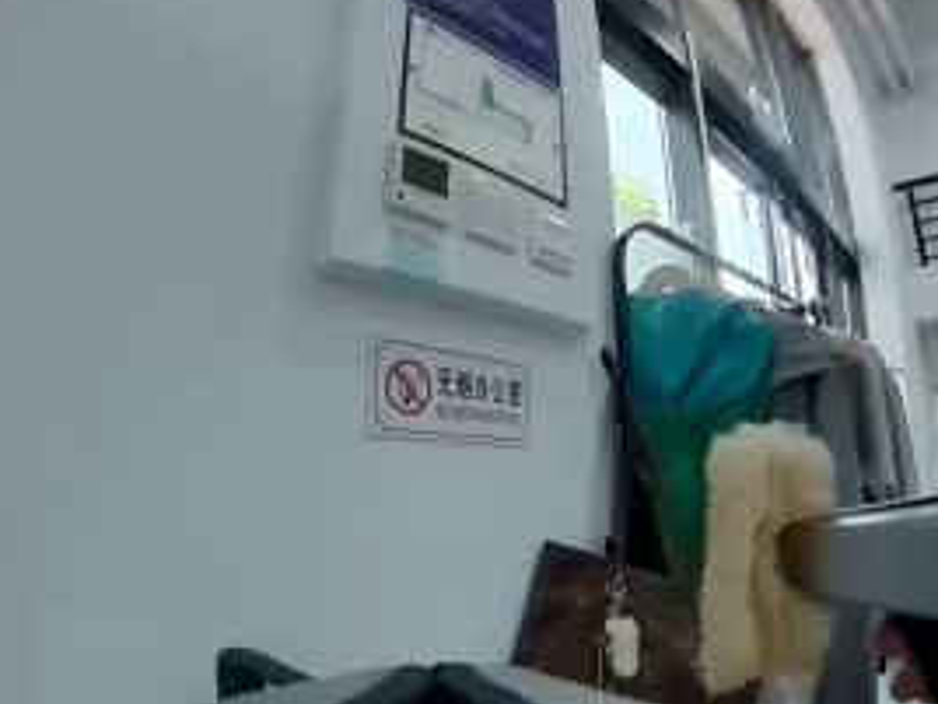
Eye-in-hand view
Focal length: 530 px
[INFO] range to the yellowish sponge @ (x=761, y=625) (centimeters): 16.4
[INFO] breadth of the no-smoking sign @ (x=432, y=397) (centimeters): 11.1
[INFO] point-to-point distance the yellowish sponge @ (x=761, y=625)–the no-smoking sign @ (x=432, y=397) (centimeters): 50.3
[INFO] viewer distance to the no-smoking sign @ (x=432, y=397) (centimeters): 64.1
